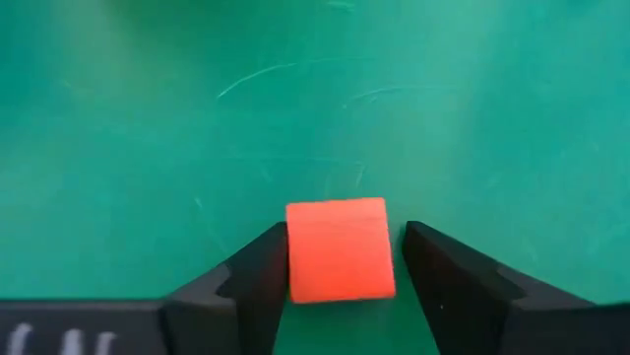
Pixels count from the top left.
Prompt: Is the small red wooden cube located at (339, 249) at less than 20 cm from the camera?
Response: Yep

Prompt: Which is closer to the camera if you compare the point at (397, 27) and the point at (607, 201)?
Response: The nearer one is the point at (607, 201).

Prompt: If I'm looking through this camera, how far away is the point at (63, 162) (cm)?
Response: About 12 cm.

